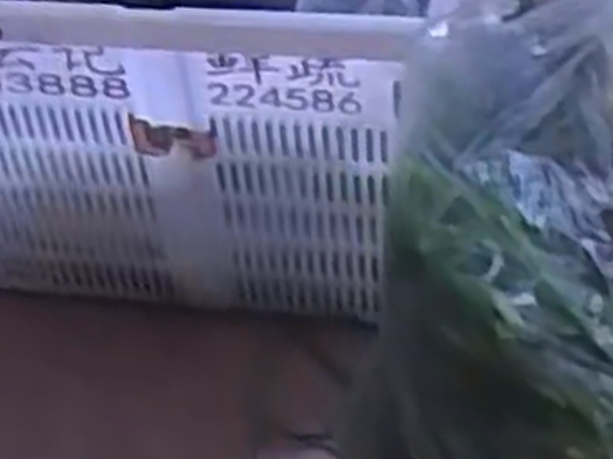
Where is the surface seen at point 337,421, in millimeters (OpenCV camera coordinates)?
(26, 161, 1010)

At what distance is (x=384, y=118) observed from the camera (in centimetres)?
86.1

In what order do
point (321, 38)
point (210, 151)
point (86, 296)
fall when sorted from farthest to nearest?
1. point (86, 296)
2. point (210, 151)
3. point (321, 38)

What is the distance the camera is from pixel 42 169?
984 millimetres

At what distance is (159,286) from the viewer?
41.89 inches

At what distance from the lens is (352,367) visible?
104.1cm

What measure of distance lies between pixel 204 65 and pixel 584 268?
0.398m

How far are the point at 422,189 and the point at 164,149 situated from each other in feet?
1.387

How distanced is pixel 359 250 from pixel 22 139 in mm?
289

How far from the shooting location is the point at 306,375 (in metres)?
1.037

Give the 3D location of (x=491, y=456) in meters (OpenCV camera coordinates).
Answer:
(0.093, 0.114, 0.607)

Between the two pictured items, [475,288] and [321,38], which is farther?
[321,38]

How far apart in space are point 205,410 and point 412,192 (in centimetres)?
51.1

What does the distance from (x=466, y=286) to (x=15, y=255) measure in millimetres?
613

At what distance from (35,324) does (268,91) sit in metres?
0.359

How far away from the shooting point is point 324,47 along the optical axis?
82.0cm

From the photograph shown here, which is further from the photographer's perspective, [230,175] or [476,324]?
[230,175]

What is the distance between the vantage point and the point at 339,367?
104.2 cm

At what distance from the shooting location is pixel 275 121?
0.887 meters

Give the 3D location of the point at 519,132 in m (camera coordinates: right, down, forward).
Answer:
(0.091, -0.041, 0.512)

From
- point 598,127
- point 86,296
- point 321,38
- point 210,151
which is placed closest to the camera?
point 598,127

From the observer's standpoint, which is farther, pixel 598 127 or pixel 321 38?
pixel 321 38

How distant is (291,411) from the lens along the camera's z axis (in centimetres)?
101.3
